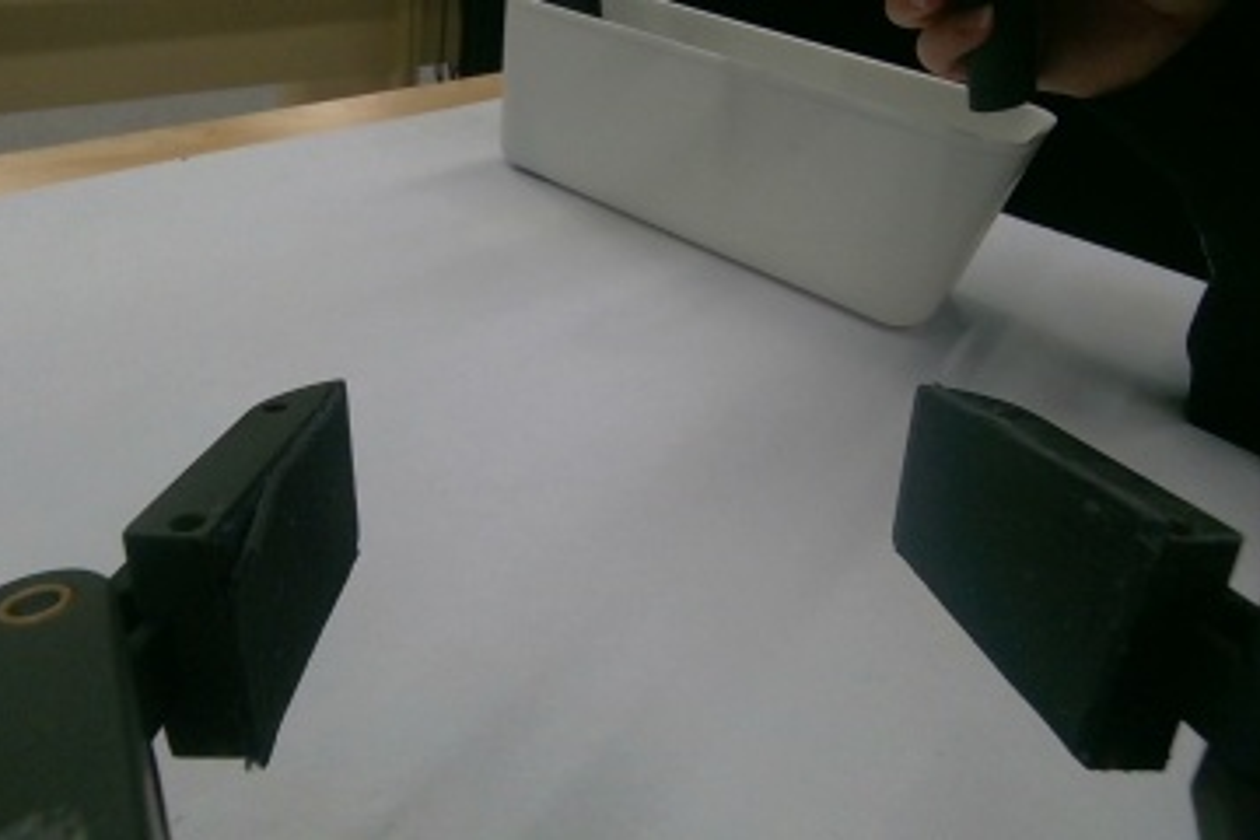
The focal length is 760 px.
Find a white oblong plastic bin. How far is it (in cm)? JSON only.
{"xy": [803, 155], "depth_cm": 34.7}
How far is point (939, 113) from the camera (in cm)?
38.4
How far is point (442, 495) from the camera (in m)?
0.239
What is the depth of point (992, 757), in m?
0.193
